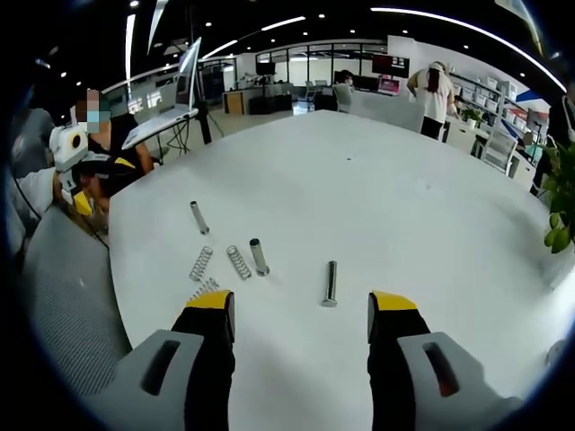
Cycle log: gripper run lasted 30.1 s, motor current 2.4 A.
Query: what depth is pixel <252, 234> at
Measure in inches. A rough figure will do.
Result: 11
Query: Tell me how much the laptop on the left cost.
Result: Can't tell from the photo
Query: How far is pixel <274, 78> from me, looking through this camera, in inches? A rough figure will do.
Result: 188
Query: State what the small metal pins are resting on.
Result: The metal pins are resting on a white tabletop.
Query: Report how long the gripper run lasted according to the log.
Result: The gripper run lasted 30.1 s.
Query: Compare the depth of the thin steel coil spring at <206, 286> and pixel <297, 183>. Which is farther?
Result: pixel <297, 183>
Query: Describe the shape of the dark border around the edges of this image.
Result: Curved, like a fisheye lens
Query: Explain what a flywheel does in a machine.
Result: A flywheel stores rotational energy and helps keep a machine's speed steady.
